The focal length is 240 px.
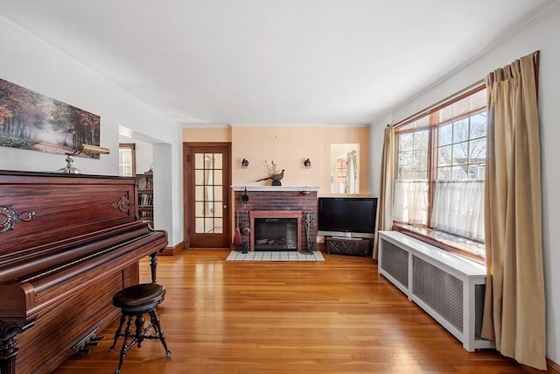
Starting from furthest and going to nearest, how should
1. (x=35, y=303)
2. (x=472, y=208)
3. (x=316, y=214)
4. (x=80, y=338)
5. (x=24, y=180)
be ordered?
(x=316, y=214)
(x=472, y=208)
(x=80, y=338)
(x=24, y=180)
(x=35, y=303)

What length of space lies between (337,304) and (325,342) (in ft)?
2.21

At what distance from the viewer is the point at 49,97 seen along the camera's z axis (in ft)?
6.65

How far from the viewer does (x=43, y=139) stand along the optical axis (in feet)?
6.39

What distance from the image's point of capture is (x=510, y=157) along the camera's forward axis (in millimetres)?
1781

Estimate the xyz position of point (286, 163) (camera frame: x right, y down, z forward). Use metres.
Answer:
(0.13, -0.47, 4.74)

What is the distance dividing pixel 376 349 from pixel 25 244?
8.26 feet

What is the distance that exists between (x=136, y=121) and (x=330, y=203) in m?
3.45

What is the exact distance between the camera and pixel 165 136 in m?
4.18

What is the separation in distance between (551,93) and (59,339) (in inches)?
154

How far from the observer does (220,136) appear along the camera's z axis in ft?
16.0

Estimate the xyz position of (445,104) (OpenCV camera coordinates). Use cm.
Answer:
(188, -93, 269)

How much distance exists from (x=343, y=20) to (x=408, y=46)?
0.73 metres

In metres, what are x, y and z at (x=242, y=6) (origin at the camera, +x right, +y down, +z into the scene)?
(-0.25, -1.20, 1.58)

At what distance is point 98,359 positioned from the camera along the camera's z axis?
1844 millimetres

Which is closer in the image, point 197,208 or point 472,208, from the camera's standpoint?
point 472,208

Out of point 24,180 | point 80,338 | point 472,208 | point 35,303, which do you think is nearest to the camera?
point 35,303

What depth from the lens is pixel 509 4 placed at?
1.58 m

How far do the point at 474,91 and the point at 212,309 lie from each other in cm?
347

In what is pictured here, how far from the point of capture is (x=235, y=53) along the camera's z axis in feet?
7.09

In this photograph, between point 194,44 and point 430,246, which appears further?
point 430,246

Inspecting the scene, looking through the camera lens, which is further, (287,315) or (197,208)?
(197,208)

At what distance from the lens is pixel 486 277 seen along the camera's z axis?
1.91 meters
